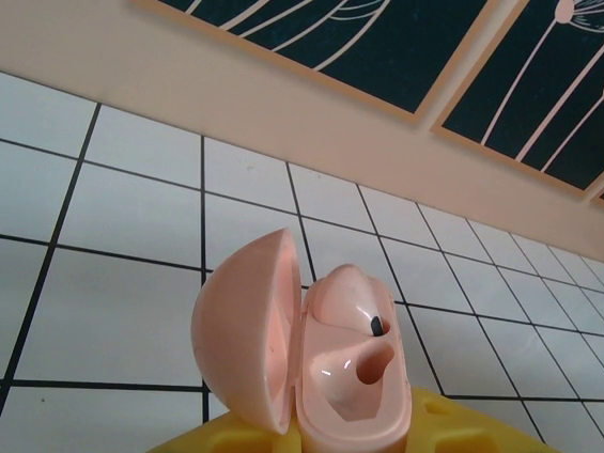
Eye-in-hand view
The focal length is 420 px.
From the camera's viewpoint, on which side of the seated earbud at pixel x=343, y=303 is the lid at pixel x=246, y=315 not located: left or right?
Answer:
right
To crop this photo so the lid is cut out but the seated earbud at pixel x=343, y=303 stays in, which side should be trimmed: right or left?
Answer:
left
